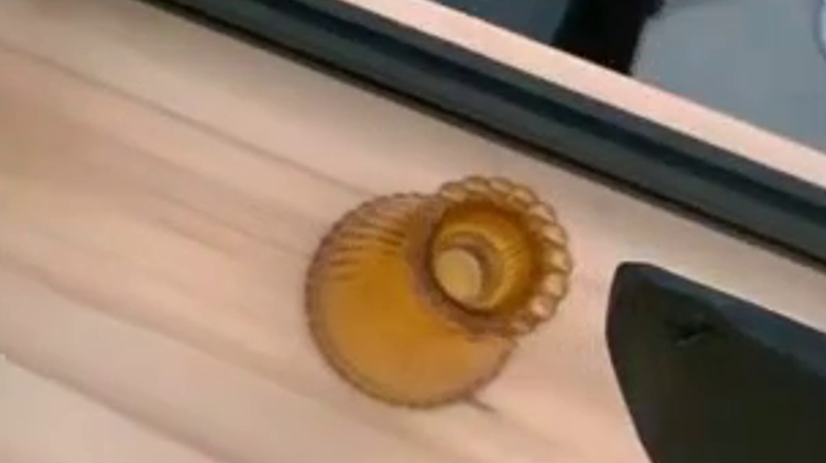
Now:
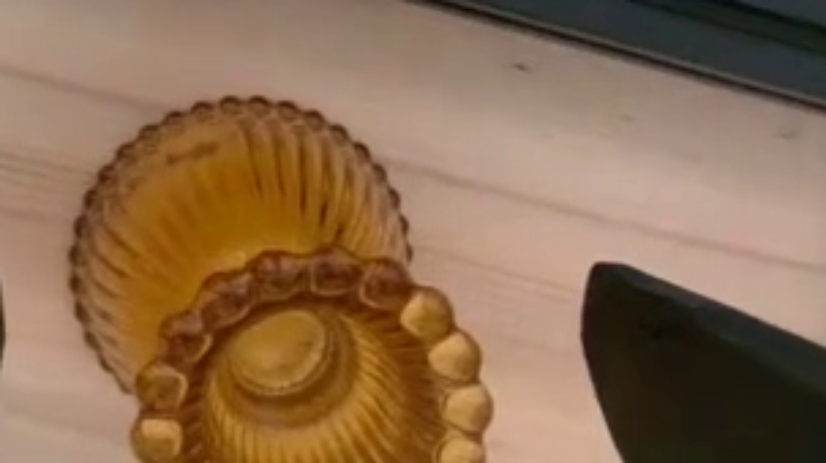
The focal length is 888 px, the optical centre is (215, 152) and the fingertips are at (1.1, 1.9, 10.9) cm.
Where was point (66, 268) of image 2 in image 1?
[303, 280]
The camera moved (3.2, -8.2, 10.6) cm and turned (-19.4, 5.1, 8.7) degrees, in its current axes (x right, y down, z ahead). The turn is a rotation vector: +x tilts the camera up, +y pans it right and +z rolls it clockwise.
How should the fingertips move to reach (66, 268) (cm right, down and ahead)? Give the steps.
Match in image 1: (303, 280)
Lens distortion: small
With the camera's turn undone = (303, 280) rotated by (19.4, -5.1, -8.7) degrees = (219, -32)
Parallax in y = -32 - 268 = -300 px
Pixels from centre = -32 - 152 = -184 px
Depth = (focal length * move down - pixels from centre * move ahead) / parallax = (888 * (-8.2) - (-184) * 10.6) / (-300) = (-7281.6 - (-1950.4)) / (-300) = -5331.2 / (-300) = 17.8 cm
Right of the camera = (x - centre x) * depth / focal length = (66 - 215) * 17.8 / 888 = -3.0 cm
Down from the camera = (y - centre y) * depth / focal length = (268 - 152) * 17.8 / 888 = 2.3 cm
Offset = (right, down, depth) - fingertips = (-3.0, 2.3, 17.8) - (1.1, 1.9, 10.9) = (-4.1, 0.4, 6.9) cm
Between the fingers? no
